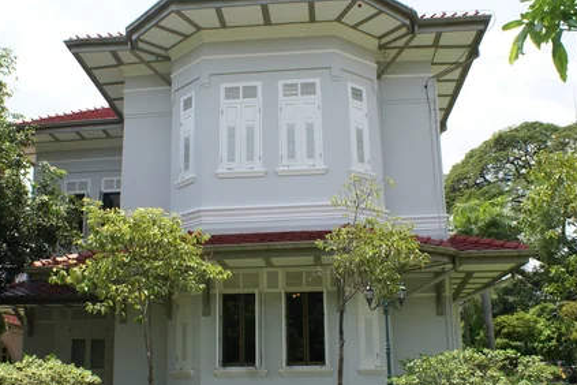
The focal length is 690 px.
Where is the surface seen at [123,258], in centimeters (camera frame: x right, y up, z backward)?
(-245, -98, -1016)

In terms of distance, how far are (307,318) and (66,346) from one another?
9.43 metres

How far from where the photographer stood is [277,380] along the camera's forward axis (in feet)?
45.8

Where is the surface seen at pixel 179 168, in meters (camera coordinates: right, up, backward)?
(-2.52, 0.55, -15.89)

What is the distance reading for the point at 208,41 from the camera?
15788mm

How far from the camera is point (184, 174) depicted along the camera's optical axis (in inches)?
616

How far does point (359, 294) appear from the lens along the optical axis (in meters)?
14.3

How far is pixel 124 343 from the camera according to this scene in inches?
624

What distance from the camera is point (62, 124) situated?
2068 cm

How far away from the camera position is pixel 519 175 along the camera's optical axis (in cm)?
4359

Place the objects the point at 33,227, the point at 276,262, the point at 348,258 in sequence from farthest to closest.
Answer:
the point at 33,227 > the point at 276,262 > the point at 348,258

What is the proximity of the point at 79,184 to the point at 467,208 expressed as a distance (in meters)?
19.1

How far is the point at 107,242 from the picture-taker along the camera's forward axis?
1024 centimetres

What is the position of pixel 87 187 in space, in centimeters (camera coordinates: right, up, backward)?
(-629, 15, -2148)

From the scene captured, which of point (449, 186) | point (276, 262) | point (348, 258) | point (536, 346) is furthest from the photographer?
point (449, 186)

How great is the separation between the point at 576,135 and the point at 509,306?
1186cm

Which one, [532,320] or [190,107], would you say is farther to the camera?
[532,320]

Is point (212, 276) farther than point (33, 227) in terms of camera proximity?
No

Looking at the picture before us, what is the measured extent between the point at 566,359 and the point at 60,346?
31.2 m

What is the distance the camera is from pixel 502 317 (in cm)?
3989

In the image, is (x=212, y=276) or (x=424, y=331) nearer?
(x=212, y=276)

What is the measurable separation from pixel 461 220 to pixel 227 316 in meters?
19.9

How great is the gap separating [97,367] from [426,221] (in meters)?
10.8
